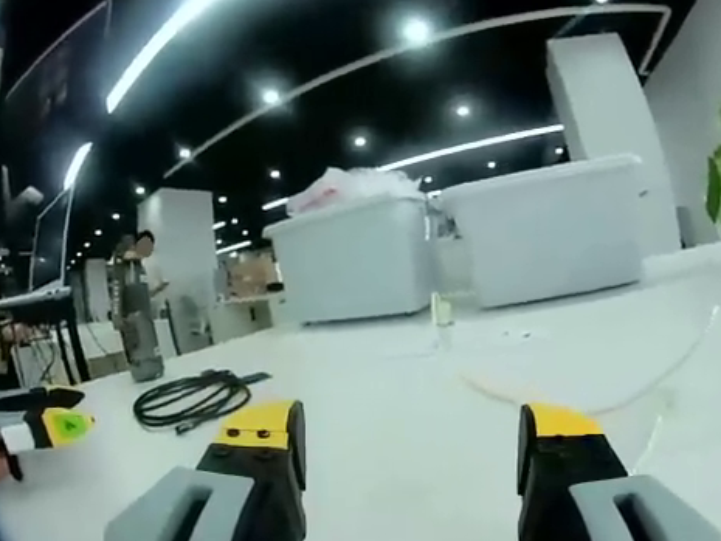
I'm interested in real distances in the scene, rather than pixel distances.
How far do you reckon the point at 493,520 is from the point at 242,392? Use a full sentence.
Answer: The point at 493,520 and the point at 242,392 are 0.339 m apart.
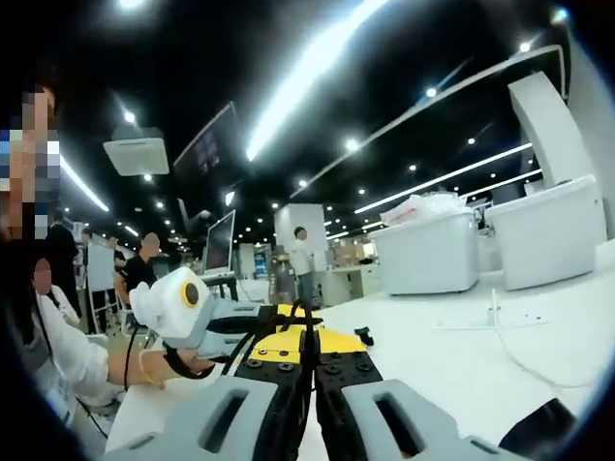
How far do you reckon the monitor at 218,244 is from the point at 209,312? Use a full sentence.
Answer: The monitor at 218,244 and the point at 209,312 are 0.724 m apart.
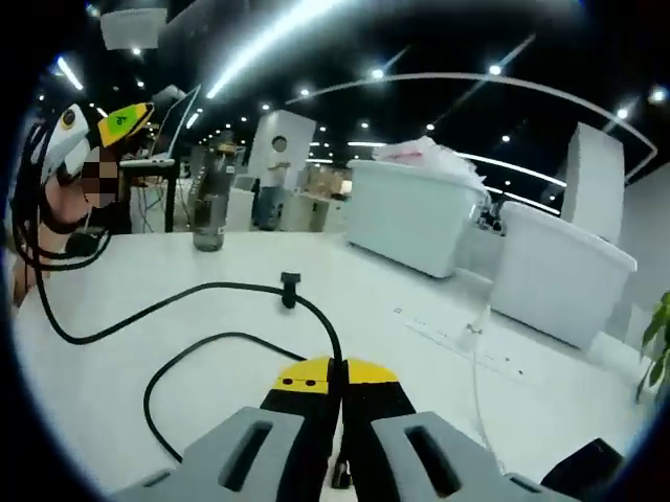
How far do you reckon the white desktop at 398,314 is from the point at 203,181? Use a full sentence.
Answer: The white desktop at 398,314 and the point at 203,181 are 0.418 m apart.
